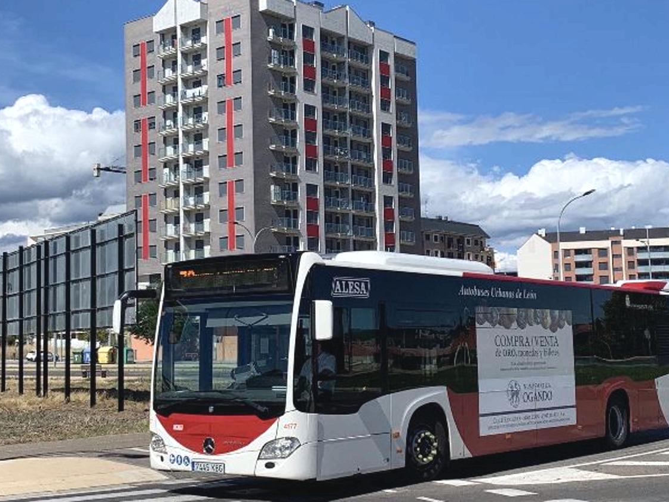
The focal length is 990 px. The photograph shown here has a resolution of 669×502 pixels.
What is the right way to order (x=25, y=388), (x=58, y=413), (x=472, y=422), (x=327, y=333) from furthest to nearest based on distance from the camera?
(x=25, y=388)
(x=58, y=413)
(x=472, y=422)
(x=327, y=333)

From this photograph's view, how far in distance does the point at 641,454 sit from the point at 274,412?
25.3ft

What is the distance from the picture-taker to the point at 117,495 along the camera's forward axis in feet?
40.7

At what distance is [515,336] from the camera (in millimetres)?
14626

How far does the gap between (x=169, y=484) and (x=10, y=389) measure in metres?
25.9

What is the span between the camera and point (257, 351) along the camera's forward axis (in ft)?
36.6

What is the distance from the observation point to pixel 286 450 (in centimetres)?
1091

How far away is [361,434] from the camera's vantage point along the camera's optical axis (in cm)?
1169

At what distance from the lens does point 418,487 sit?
1229cm

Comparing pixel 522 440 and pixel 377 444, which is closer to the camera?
pixel 377 444

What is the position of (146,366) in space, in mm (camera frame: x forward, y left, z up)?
(70804, 13482, -8271)

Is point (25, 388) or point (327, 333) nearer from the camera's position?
point (327, 333)

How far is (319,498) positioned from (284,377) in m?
1.73

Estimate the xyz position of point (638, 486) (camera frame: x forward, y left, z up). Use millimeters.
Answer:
(12164, -3749, -2902)

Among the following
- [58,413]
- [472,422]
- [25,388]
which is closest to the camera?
[472,422]

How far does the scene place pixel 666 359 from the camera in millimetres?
18448

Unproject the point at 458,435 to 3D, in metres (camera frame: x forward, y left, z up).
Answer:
(13.23, -1.66, -2.48)

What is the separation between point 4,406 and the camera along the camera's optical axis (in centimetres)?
2780

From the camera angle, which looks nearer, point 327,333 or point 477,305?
point 327,333

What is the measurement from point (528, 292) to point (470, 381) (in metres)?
2.19

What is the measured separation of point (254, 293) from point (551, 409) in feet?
19.2

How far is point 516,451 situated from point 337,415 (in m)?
6.59

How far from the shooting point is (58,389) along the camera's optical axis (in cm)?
3599
